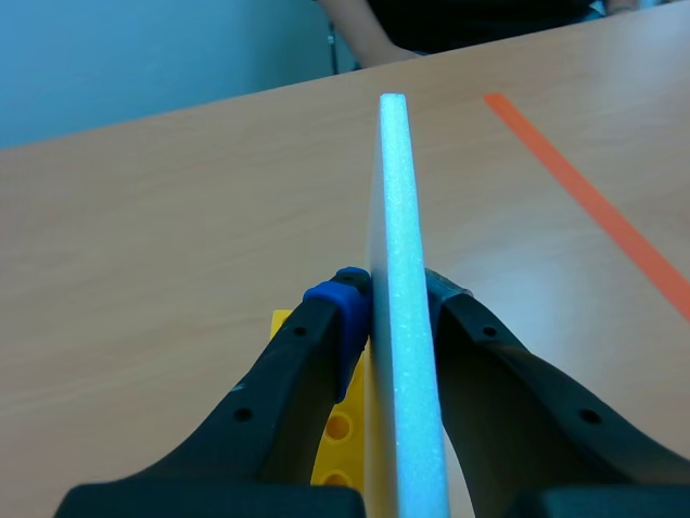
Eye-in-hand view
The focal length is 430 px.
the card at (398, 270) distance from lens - 0.087 m
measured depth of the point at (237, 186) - 0.352 m
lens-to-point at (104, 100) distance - 0.675 m
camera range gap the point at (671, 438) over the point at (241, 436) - 0.140 m
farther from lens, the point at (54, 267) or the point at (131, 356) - the point at (54, 267)
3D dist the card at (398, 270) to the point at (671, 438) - 0.207 m
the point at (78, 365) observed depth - 0.258 m
